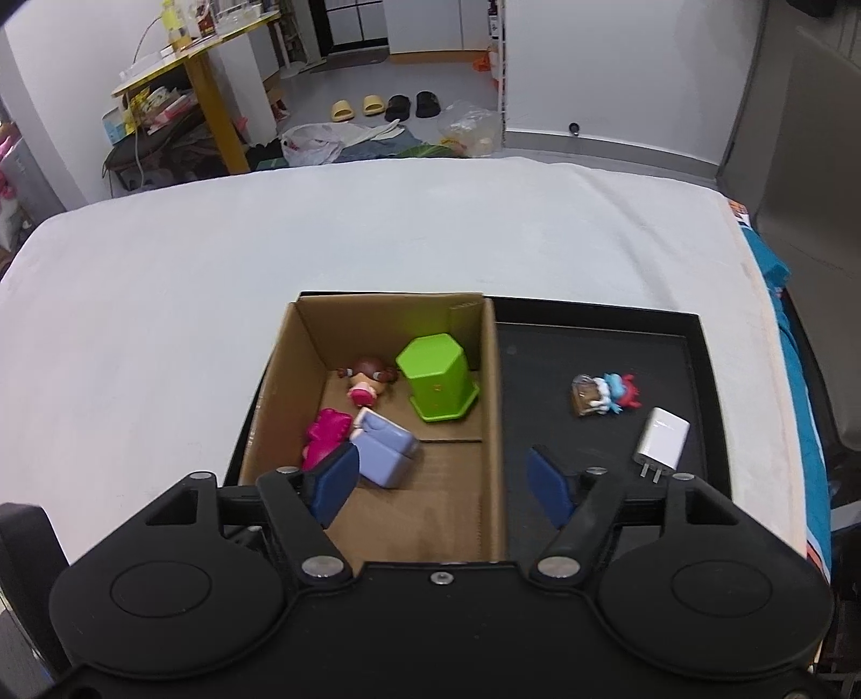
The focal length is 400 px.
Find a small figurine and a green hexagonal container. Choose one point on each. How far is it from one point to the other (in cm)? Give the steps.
Small figurine: at (606, 396), depth ≈ 31.7 cm
Green hexagonal container: at (437, 377), depth ≈ 29.2 cm
Difference across the image ≈ 14.2 cm
Depth difference = 31.7 - 29.2 = 2.5 cm
Total distance = √(difference across the image² + depth difference²) = √(14.2² + 2.5²) = 14.4 cm
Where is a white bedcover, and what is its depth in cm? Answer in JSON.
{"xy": [377, 226], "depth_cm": 49.1}
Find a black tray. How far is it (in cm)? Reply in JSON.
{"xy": [694, 323], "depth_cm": 34.1}
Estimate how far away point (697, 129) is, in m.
1.122
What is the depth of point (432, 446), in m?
0.319
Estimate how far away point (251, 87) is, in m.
1.349
